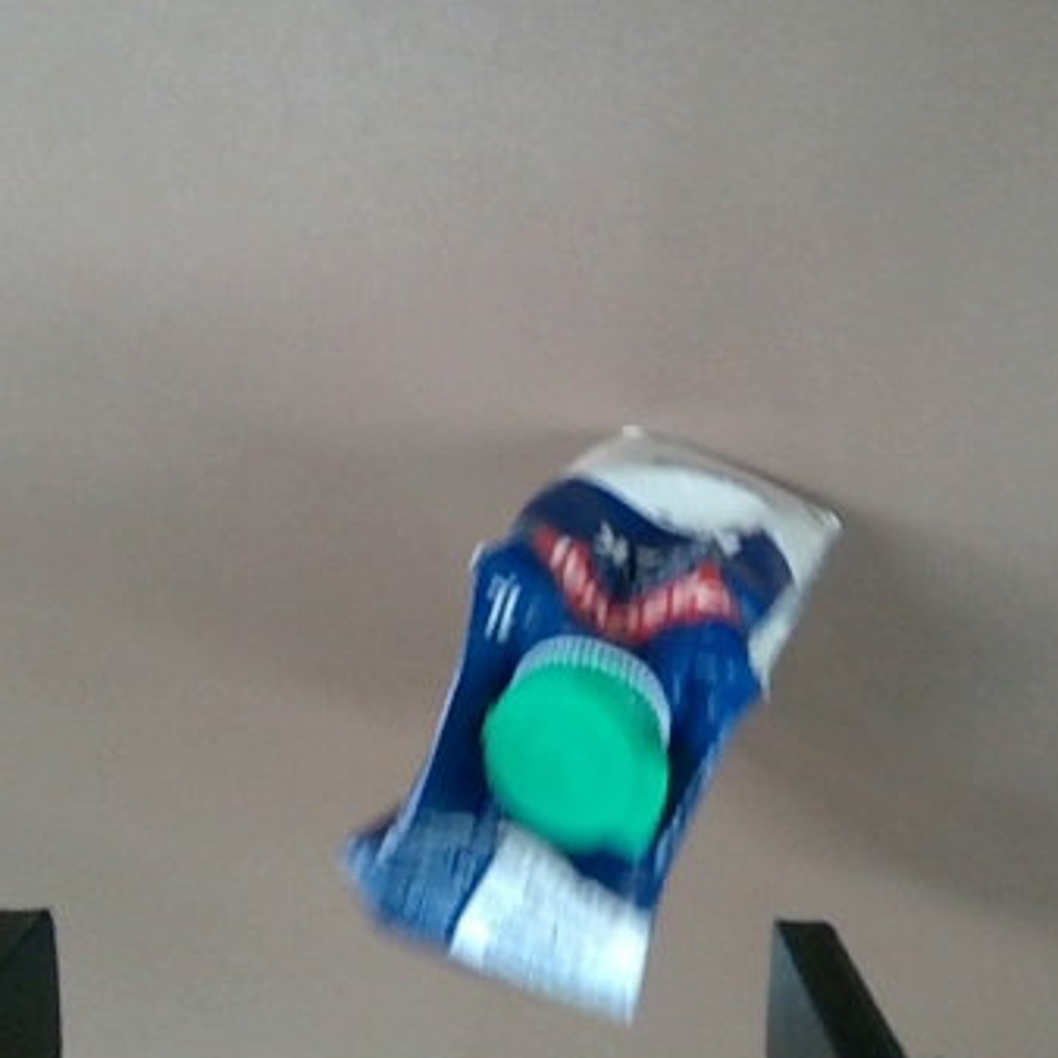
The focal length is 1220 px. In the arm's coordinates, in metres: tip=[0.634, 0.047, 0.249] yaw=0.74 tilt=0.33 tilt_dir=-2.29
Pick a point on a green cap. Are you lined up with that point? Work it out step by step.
Green cap: pixel (577, 768)
Where the gripper would land: (554, 781)
Gap right in the image ≈ 0.004 m
Gap up in the image ≈ 0.003 m
Image right, in the arm's axes = (cos(yaw), sin(yaw)) = (cos(0.74), sin(0.74)) = (0.738, 0.674)
Image up, in the arm's axes = (-sin(yaw), cos(yaw)) = (-0.674, 0.738)
Move = gap right × image right + gap up × image up = 0.004 × (0.738, 0.674) + 0.003 × (-0.674, 0.738) = (0.001, 0.005) m
New position = tip + move = (0.634, 0.047) + (0.001, 0.005) = (0.635, 0.052) m
Length of the move = √(0.001² + 0.005²) = 0.005 m
Lined up (within 0.02 m)? 0.005 < 0.02, so yes
